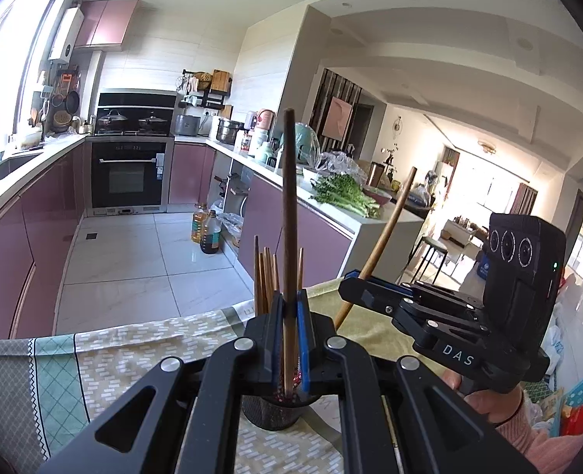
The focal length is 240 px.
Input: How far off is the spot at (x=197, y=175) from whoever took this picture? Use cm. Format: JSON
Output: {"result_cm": 219.4}
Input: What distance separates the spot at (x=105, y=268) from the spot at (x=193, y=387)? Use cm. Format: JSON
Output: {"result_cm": 174.4}
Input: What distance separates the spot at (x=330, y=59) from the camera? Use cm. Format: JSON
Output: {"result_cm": 250.3}
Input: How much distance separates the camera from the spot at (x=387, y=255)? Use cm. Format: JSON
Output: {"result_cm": 105.3}
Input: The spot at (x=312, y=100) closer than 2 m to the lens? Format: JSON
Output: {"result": false}
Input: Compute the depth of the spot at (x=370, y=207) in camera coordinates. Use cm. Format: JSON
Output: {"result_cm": 89.7}
